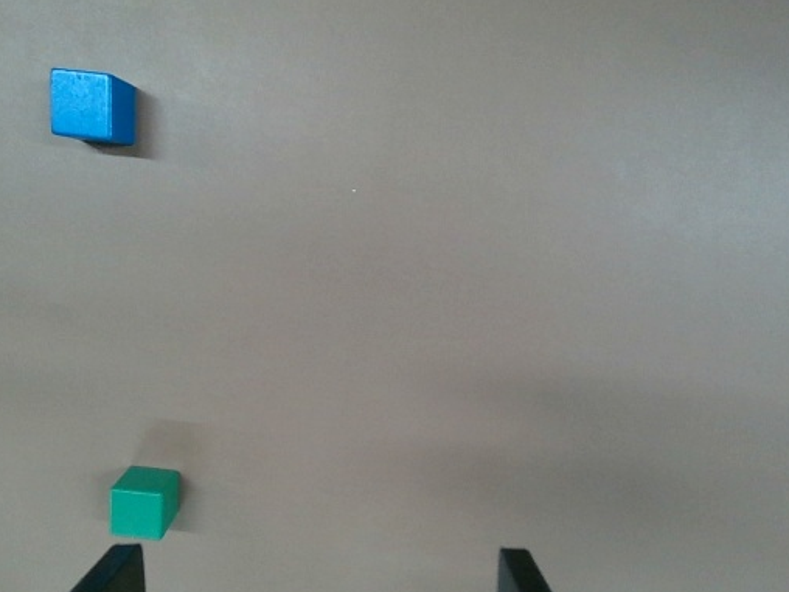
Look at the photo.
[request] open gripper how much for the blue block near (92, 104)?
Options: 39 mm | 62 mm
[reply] 62 mm
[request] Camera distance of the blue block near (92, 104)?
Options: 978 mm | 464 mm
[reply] 464 mm
